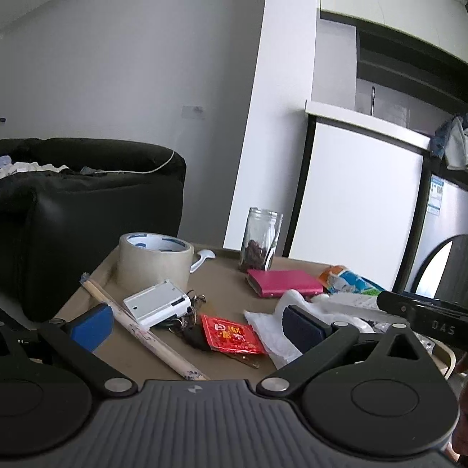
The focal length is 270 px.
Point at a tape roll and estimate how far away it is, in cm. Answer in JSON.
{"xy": [149, 259], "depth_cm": 28.8}
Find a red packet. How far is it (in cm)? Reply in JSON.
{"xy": [225, 337], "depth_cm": 22.3}
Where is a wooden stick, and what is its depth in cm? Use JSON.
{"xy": [169, 356], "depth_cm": 18.8}
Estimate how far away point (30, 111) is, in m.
2.110
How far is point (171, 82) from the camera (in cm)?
160.2
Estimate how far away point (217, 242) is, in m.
1.691
